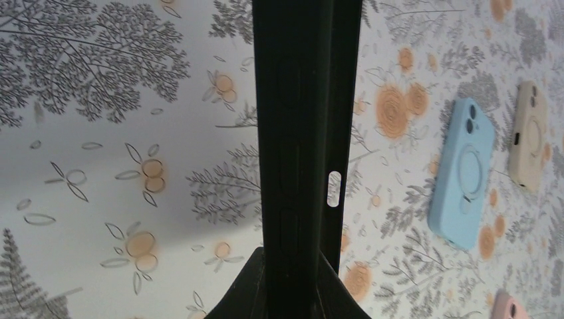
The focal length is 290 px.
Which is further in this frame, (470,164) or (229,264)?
(470,164)

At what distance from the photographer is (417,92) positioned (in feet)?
0.89

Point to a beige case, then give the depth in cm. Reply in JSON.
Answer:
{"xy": [527, 143], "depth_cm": 38.5}

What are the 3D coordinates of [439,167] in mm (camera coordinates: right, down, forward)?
(156, 8, 286)

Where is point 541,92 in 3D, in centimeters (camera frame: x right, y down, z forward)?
(38.0, -9.7, 42.0)

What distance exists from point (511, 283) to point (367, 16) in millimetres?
385

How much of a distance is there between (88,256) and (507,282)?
0.46 m

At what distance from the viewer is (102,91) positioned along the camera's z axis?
132mm

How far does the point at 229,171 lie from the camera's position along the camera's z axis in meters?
0.17

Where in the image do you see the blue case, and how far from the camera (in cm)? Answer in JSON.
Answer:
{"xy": [463, 177], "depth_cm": 28.8}

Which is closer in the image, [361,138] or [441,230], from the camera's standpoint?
[361,138]

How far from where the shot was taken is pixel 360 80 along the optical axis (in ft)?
0.75

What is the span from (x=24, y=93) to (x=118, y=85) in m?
0.04

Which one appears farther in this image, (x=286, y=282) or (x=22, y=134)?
(x=22, y=134)

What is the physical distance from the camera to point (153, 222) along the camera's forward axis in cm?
14.2

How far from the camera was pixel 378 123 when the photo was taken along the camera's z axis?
0.24 meters

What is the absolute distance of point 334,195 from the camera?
0.12 metres

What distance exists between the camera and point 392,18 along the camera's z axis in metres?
0.25
